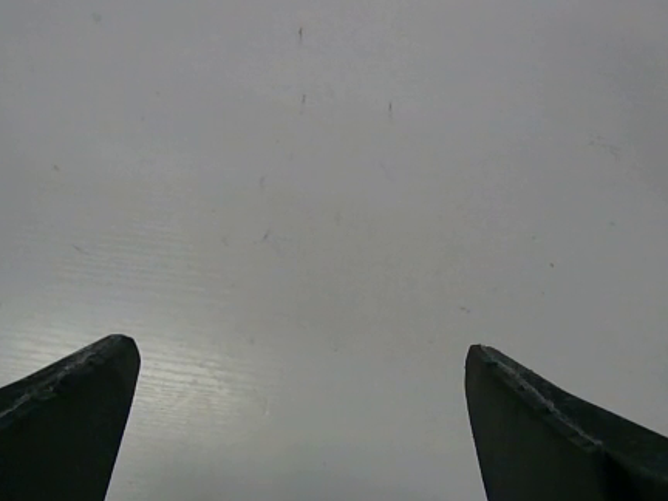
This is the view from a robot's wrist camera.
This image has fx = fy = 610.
What's the distance to the surface at 551,320 from the camera position? Tell me briefly. 41.3 cm.
What distance is the surface at 16,211 from the camera at? Answer in a sentence. It's roughly 36.8 cm from the lens.
Give me the range from the camera to the surface at 483,51. Tell me briefly. Looks like 47.0 cm.
